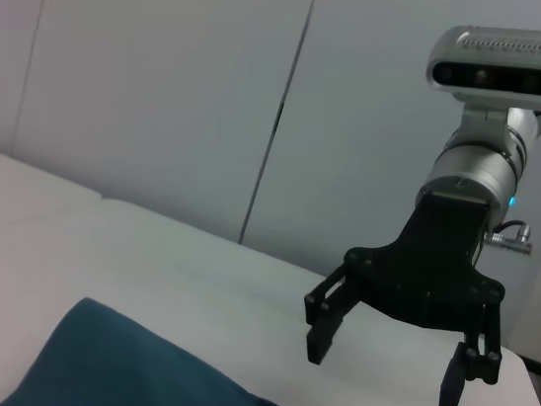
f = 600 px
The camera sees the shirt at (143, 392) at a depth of 41.5cm.
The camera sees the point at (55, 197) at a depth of 80.3cm.
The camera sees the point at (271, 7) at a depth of 81.9cm.
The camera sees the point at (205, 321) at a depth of 57.8cm.
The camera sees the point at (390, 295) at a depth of 37.0cm.
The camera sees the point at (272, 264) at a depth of 80.3cm.
